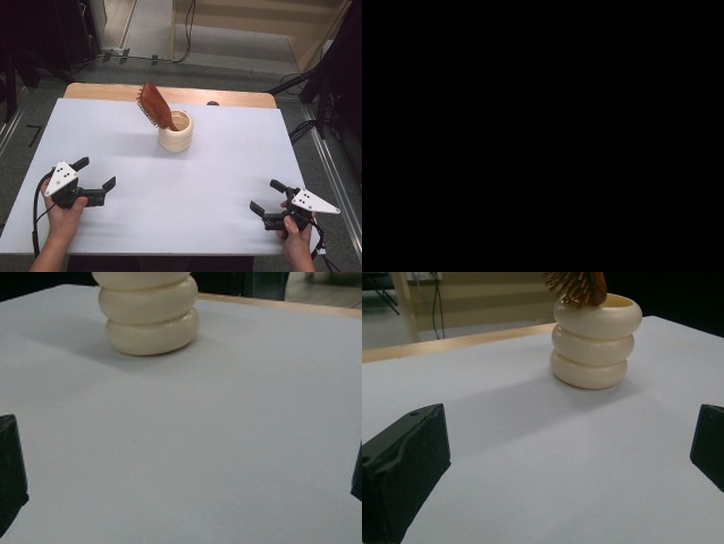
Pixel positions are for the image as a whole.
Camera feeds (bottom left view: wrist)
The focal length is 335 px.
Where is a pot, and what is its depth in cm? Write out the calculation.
Pixel: (149, 299)
Edge pixels: (98, 303), (195, 299)
Apparent span = √((195 − 98)² + (303 − 299)²) = 97 px
Real span ≈ 9.6 cm
Depth = focal length × real span ÷ apparent span = 335 × 9.6 ÷ 97 = 33.2 cm
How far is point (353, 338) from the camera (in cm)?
33.0
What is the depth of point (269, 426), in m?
0.23
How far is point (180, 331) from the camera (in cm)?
33.3
